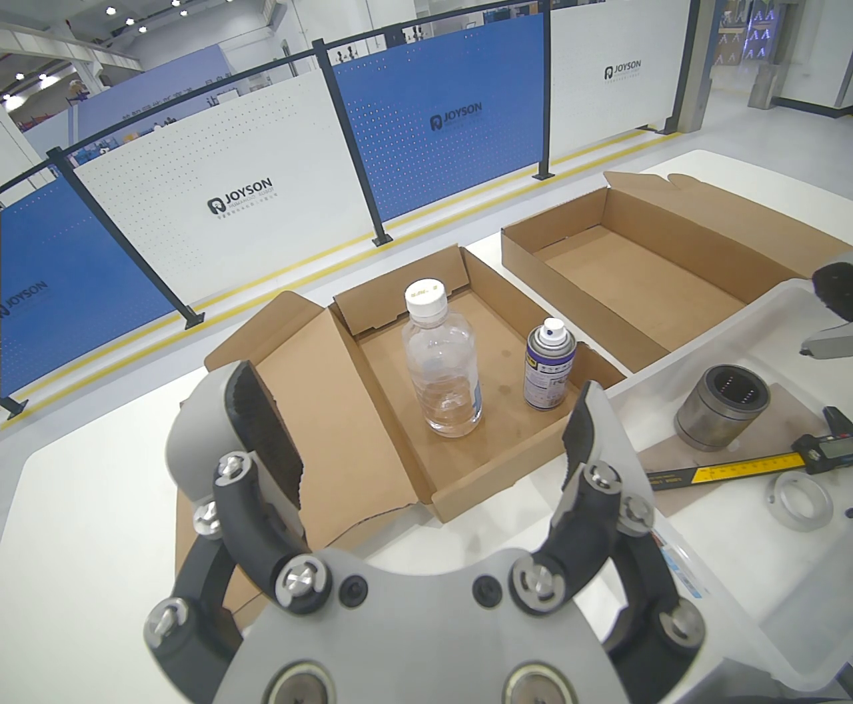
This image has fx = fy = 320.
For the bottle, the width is six centimetres.
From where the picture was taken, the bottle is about twenty-six centimetres away.
